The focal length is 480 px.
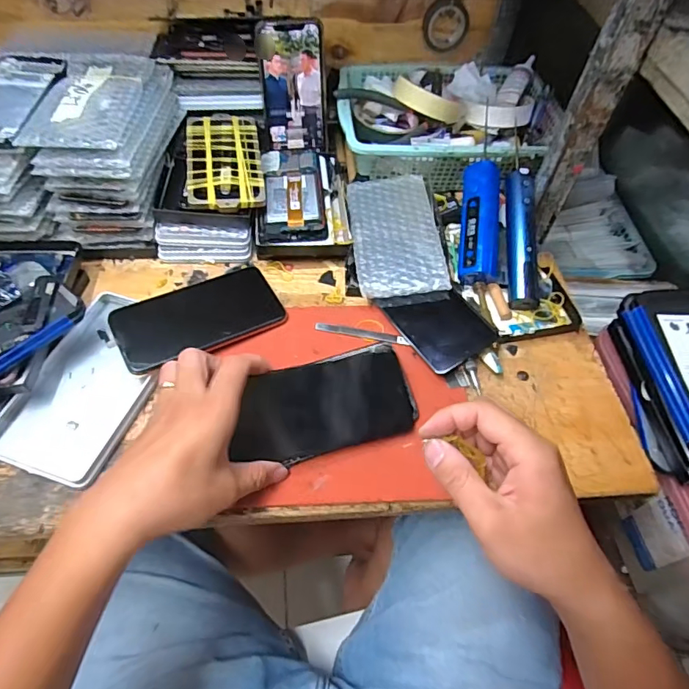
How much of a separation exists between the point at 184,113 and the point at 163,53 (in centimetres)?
6.3

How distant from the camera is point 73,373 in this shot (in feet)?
1.41

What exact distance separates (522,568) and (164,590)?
382mm

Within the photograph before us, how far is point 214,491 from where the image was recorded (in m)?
0.31

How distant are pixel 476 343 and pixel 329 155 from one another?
308 millimetres

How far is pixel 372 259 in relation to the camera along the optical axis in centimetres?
50.2

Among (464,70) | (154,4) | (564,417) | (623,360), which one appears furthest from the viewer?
(464,70)

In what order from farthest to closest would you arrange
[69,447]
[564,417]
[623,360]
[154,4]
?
[154,4], [623,360], [564,417], [69,447]

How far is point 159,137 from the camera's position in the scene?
499 mm

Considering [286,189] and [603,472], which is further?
[286,189]

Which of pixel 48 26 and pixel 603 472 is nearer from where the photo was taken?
pixel 603 472

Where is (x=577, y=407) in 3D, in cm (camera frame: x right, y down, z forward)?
(21.3, 5.8, 44.7)

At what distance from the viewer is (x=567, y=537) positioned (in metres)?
0.28

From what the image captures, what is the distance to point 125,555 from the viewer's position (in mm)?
271

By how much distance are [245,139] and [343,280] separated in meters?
0.20

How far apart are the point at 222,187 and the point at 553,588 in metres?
0.45

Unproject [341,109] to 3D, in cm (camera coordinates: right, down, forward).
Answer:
(-0.4, -27.8, 57.7)

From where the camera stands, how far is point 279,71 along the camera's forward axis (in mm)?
549

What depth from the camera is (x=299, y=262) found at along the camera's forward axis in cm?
53.1

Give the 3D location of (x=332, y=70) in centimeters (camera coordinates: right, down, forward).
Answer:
(-1.7, -35.4, 62.9)

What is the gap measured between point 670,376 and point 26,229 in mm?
624

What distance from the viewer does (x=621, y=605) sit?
10.94 inches

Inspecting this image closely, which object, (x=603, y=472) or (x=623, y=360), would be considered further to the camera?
(x=623, y=360)
